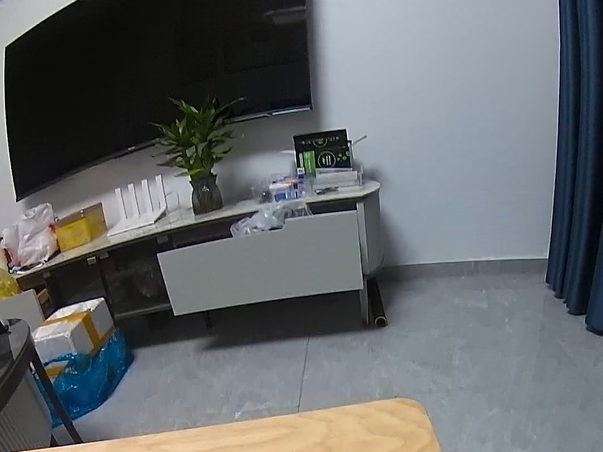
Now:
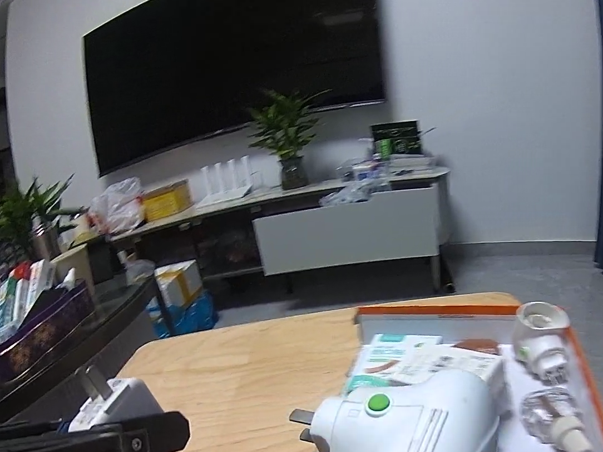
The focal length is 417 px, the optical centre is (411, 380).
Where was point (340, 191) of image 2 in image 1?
[253, 216]
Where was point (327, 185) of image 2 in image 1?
[242, 209]
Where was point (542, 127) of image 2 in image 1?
[490, 133]
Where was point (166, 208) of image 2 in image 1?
[78, 236]
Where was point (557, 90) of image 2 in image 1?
[508, 91]
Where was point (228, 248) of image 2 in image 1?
[142, 279]
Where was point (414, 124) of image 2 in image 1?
[342, 133]
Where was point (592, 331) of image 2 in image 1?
[542, 372]
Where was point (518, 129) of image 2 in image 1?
[462, 136]
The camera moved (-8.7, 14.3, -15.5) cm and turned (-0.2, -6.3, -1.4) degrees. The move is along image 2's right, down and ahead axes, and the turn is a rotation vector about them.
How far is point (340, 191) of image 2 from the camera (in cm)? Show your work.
Same point in image 1: (253, 216)
Lens distortion: too large to triangulate
Estimated depth ≈ 127.2 cm
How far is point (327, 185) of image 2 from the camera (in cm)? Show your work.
Same point in image 1: (242, 209)
Lens distortion: too large to triangulate
Estimated depth ≈ 131.1 cm
